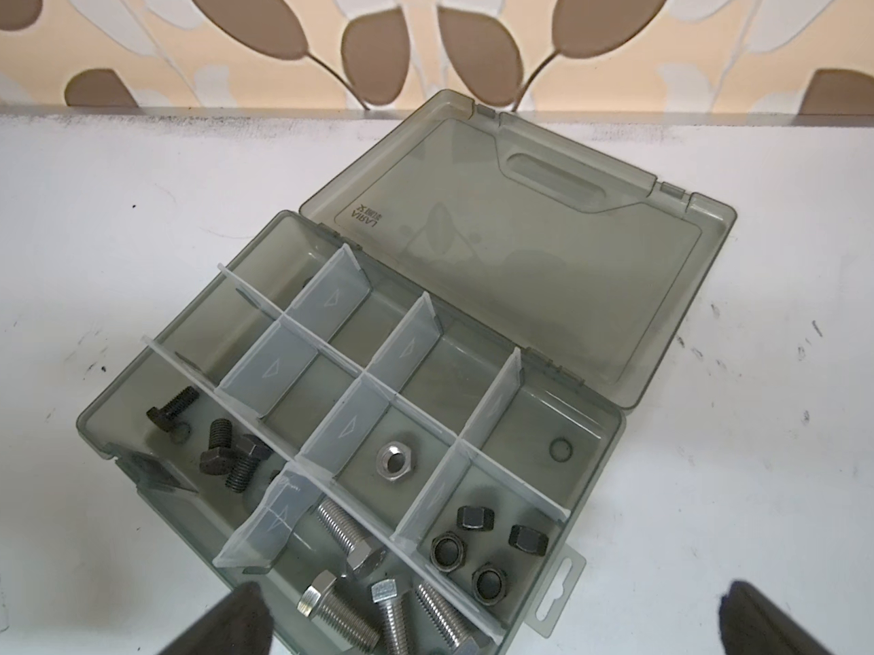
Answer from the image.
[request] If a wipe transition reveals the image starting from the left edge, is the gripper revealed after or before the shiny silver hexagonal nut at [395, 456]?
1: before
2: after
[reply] 2
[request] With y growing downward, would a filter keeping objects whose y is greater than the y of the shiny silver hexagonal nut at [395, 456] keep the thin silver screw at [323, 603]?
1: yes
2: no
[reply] 1
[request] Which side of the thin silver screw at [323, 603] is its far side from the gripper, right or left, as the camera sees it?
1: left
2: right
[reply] 1
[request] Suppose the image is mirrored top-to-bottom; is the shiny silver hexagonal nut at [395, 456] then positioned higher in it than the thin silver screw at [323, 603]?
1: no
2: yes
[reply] 1
